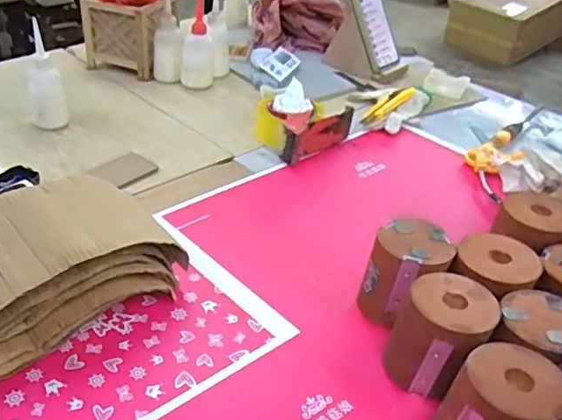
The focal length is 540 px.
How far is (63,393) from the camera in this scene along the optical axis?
489 mm

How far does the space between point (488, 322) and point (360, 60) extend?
0.762 meters

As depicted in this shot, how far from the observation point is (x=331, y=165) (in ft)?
2.998

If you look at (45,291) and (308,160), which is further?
(308,160)

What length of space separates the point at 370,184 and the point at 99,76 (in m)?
0.592

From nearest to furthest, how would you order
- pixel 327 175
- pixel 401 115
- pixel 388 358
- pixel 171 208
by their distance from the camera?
pixel 388 358
pixel 171 208
pixel 327 175
pixel 401 115

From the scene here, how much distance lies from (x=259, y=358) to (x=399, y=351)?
0.459 feet

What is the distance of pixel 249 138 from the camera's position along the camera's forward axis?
1016 mm

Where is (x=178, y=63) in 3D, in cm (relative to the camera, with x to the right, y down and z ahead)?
(-20.0, -27.3, 108.1)

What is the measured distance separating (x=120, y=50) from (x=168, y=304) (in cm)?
66.1

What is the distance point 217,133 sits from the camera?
101.1cm

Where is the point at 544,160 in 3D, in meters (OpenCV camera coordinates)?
(0.368, -0.061, 0.874)

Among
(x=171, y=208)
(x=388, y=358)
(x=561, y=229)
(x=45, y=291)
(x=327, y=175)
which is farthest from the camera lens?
(x=327, y=175)

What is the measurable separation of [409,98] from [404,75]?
0.467 feet

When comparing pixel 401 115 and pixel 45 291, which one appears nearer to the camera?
pixel 45 291

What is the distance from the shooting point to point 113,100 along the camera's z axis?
1.039 meters

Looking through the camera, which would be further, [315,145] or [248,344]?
[315,145]

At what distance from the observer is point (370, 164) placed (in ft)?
3.039

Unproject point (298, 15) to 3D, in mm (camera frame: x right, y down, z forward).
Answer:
(26, -406, 1275)

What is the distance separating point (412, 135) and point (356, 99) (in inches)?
6.01

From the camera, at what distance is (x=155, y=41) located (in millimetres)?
1096

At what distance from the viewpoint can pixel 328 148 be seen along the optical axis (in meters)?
0.940

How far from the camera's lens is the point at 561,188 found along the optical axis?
2.853 feet
